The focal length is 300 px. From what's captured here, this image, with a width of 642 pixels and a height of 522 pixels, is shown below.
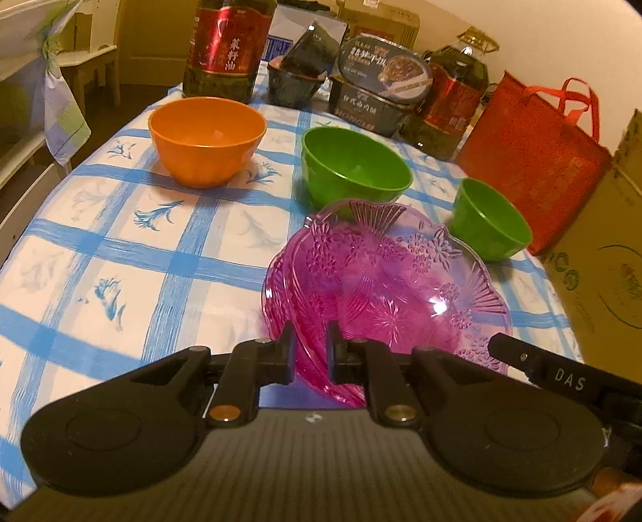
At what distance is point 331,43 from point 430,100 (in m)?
0.261

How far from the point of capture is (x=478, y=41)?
476mm

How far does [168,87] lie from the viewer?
1.637 metres

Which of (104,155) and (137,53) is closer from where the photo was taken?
(104,155)

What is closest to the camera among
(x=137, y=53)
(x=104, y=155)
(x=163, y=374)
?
(x=163, y=374)

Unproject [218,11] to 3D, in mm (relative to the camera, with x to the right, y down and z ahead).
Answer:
(-172, -439, 390)

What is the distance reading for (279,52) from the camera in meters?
0.847

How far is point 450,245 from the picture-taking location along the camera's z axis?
23.9cm

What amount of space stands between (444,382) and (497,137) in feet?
2.264

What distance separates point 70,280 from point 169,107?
0.252 m

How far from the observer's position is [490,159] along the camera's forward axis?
0.586 metres

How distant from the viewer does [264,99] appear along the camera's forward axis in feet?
1.980

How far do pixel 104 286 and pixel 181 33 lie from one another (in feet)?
6.396

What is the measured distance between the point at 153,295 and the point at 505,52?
2064 mm

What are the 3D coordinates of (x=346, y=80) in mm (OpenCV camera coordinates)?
(73, -382, 580)

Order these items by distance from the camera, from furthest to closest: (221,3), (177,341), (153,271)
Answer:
1. (221,3)
2. (153,271)
3. (177,341)

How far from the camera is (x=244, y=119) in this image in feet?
1.221

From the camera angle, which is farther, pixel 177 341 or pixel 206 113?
pixel 206 113

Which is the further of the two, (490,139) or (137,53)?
(137,53)

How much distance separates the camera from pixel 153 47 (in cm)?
142.6

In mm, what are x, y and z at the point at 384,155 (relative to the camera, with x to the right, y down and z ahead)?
(103, -140, 405)

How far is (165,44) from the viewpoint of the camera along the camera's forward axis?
1420 millimetres

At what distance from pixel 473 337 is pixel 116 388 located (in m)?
0.234
